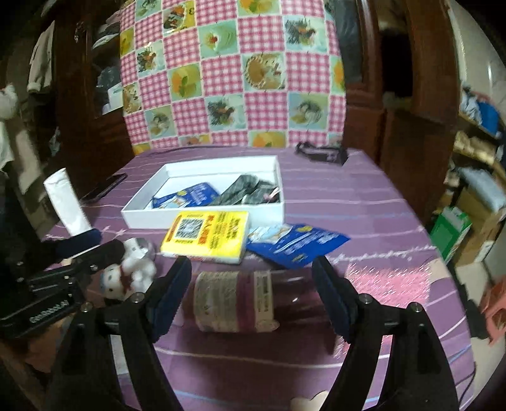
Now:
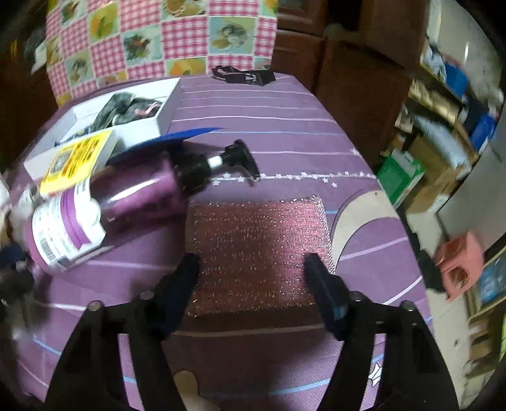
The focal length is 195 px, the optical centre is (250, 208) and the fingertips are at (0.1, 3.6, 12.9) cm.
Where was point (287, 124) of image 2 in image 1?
[371, 207]
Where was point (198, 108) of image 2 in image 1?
[297, 190]
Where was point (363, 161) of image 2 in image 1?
[427, 235]
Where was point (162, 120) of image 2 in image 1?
[283, 205]
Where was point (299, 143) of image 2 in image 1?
[382, 225]
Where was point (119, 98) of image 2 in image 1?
[246, 179]
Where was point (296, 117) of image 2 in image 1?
[376, 199]
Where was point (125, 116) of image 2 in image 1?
[255, 198]
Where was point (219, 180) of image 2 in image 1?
[336, 260]
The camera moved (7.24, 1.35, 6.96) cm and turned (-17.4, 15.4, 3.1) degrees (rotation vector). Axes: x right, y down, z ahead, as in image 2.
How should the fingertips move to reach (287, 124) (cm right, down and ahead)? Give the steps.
Same point in image 1: (371, 207)
Lens distortion: too large to triangulate
Depth ≈ 25.1 cm
Right of the camera ≈ 5.2 cm
Down from the camera ≈ -11.7 cm
From the fingertips = (right, down, depth) - fingertips = (5.2, -11.7, 25.1) - (0.1, 3.6, 12.9) = (5.1, -15.3, 12.2) cm
Between the fingers? no
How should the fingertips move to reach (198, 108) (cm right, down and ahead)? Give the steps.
Same point in image 1: (297, 190)
Lens distortion: too large to triangulate
Depth ≈ 27.3 cm
Right of the camera ≈ -8.4 cm
Down from the camera ≈ -15.9 cm
From the fingertips = (right, down, depth) - fingertips = (-8.4, -15.9, 27.3) - (0.1, 3.6, 12.9) = (-8.5, -19.5, 14.4) cm
Between the fingers? no
